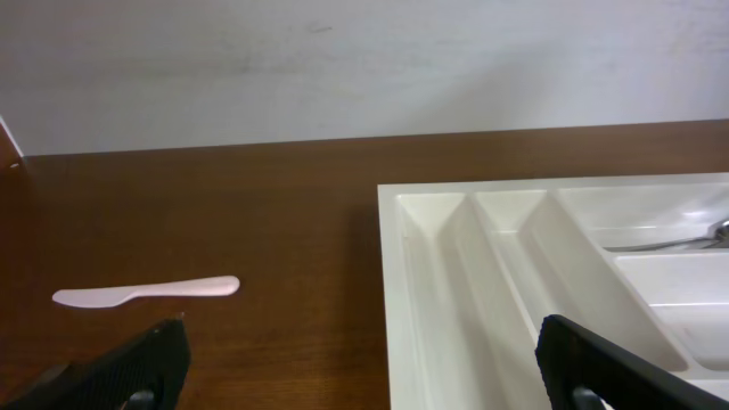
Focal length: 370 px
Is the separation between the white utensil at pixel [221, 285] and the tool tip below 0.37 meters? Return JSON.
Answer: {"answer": true}
